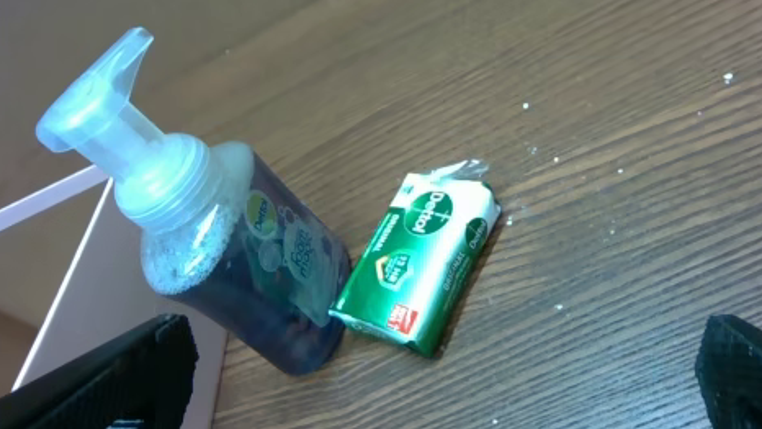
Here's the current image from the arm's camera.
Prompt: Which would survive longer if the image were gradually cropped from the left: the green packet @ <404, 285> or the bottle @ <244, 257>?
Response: The green packet.

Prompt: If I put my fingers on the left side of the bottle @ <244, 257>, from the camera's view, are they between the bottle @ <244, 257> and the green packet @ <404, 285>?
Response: No.

